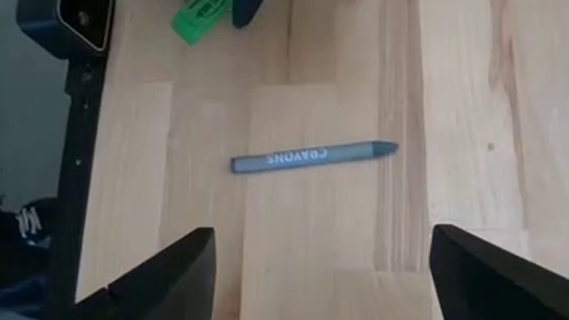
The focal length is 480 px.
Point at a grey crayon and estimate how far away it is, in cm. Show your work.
Position in the image: (314, 156)
Edges: (230, 166), (398, 147)
Size in pixels = √((398 − 230)² + (166 − 147)²) = 169 px
Real size ≈ 8.9 cm
Depth = focal length × real size ÷ size in pixels = 480 × 8.9 ÷ 169 = 25.3 cm
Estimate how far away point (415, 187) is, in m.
0.25
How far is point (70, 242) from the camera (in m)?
0.27
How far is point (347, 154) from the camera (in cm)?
25.1
